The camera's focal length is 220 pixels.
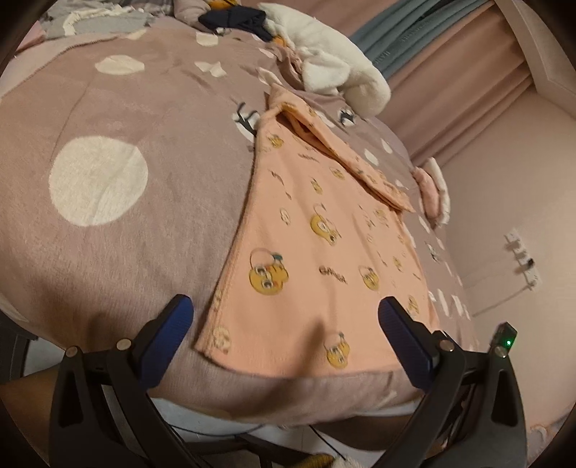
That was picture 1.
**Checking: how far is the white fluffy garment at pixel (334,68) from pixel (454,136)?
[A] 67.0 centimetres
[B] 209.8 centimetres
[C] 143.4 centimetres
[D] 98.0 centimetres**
C

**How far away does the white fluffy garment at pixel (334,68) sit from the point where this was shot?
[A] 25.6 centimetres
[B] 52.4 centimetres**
B

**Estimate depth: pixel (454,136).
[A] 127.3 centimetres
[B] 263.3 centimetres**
A

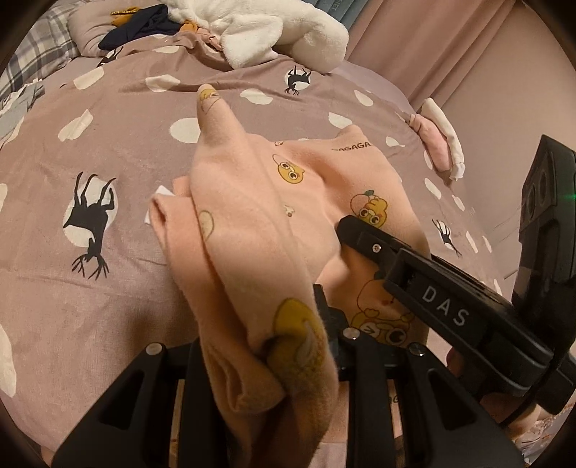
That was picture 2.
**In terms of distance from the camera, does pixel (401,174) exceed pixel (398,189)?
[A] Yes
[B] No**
A

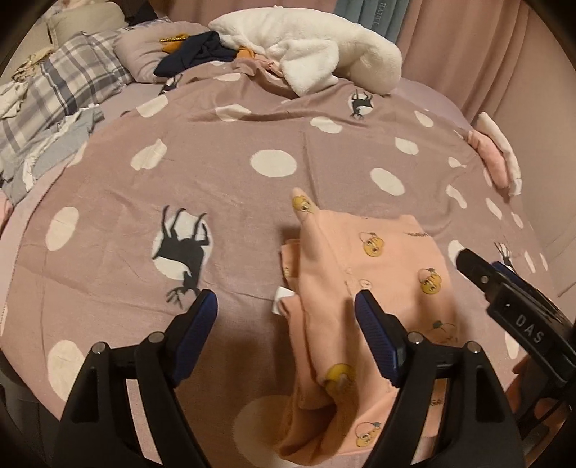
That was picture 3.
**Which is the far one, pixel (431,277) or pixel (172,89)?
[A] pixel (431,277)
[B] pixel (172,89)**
B

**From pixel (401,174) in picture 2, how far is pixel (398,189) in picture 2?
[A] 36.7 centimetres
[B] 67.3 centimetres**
A

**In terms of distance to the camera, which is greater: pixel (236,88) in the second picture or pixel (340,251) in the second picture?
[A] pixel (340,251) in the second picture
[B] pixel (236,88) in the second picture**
B

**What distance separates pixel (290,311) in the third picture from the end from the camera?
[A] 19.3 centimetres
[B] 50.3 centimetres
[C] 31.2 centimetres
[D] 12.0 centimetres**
D

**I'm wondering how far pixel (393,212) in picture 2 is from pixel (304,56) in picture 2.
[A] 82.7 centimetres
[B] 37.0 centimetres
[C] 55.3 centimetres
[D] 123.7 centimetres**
C

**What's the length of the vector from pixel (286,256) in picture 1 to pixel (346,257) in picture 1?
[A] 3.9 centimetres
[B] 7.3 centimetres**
B

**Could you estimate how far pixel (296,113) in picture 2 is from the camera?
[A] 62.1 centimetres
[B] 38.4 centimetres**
B

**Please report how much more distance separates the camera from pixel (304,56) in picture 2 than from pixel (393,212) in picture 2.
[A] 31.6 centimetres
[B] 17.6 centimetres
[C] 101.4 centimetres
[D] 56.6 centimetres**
A

